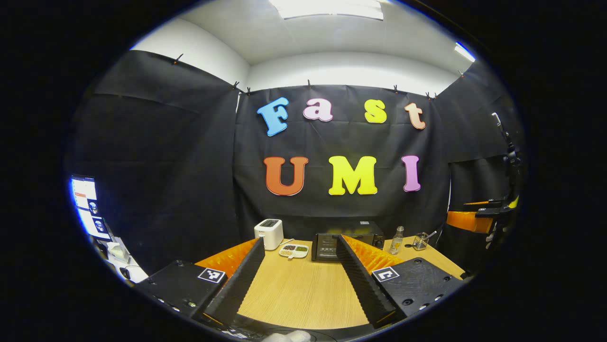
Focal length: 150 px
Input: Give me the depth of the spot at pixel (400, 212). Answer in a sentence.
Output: Along the camera's viewing axis, the spot at pixel (400, 212) is 85.9 cm out.
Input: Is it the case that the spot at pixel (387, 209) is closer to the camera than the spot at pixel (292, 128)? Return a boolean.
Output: True
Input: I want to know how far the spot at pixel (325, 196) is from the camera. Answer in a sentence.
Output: From where the picture was taken, the spot at pixel (325, 196) is about 95.2 cm away.
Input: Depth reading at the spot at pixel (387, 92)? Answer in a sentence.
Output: The spot at pixel (387, 92) has a depth from the camera of 96.9 cm.
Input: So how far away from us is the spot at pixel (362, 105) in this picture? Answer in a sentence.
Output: Looking through the camera, the spot at pixel (362, 105) is about 99.1 cm away.
